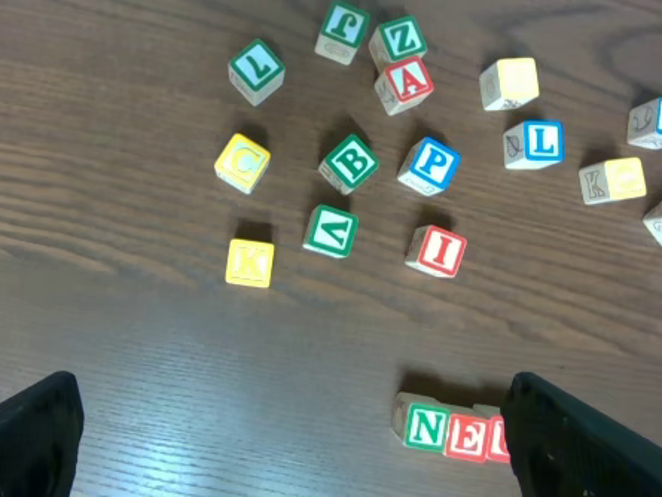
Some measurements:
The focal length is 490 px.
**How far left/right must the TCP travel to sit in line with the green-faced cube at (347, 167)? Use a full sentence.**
Measured sideways from the fingers, the position of the green-faced cube at (347, 167) is 4.1 cm to the right.

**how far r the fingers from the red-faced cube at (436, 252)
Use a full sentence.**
Distance from the claw tips to the red-faced cube at (436, 252) is estimated at 27.0 cm.

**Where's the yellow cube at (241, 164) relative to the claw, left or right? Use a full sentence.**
Compared with the jaws, the yellow cube at (241, 164) is off to the left.

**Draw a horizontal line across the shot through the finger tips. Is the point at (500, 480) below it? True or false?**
True.

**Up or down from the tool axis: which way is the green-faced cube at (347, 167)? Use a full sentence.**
To aim directly at the green-faced cube at (347, 167), the end effector must shift, in its own frame, down.

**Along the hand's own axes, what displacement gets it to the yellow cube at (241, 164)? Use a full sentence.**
The fingertips will meet the yellow cube at (241, 164) after a gripper-frame move of 3.3 cm to the left, 3.5 cm down and 25.1 cm forward.

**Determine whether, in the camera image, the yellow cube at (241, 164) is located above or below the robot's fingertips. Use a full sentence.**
The yellow cube at (241, 164) appears above the robot's fingertips in the camera image.

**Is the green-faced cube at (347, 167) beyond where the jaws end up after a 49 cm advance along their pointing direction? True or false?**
False.

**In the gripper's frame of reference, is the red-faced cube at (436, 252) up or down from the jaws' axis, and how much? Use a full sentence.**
In the gripper frame, the vertical correction needed to align with the red-faced cube at (436, 252) is 9.3 cm down.

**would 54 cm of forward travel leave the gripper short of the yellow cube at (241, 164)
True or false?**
False.

